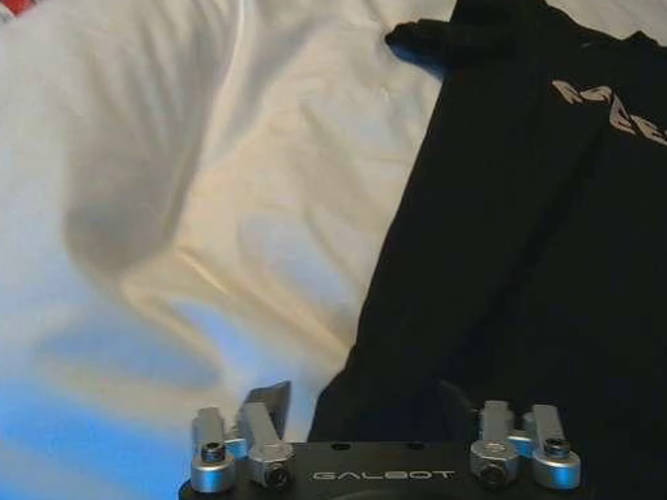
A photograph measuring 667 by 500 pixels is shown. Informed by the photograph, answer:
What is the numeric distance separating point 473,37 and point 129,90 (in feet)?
1.073

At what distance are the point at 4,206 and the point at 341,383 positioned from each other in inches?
7.06

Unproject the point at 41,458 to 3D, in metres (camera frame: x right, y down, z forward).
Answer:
(-0.116, 0.083, 0.200)

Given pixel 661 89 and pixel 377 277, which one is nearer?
pixel 377 277

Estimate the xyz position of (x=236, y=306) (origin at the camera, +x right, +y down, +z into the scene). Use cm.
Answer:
(-5.2, 3.0, 27.5)

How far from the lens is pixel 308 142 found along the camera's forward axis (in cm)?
37.9

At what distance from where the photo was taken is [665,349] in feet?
1.086

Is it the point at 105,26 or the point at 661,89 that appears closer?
the point at 105,26

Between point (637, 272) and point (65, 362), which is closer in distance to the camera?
point (65, 362)

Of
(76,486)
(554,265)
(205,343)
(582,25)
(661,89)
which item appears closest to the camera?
(76,486)

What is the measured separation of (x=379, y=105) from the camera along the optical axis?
16.57 inches

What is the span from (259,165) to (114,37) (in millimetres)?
127

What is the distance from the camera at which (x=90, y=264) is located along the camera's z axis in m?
0.238

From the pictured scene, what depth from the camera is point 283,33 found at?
466mm

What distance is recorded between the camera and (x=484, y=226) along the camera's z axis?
1.143 feet

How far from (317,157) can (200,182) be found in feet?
0.273

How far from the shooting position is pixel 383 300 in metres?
0.298

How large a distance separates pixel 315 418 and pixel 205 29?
32.5 cm

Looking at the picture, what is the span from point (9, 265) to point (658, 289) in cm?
40.0

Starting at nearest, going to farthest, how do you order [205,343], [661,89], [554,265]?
[205,343] → [554,265] → [661,89]

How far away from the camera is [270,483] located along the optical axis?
128mm

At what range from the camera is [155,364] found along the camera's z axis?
0.232 metres

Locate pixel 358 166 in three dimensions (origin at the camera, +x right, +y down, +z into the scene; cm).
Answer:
(1.8, -5.9, 36.9)
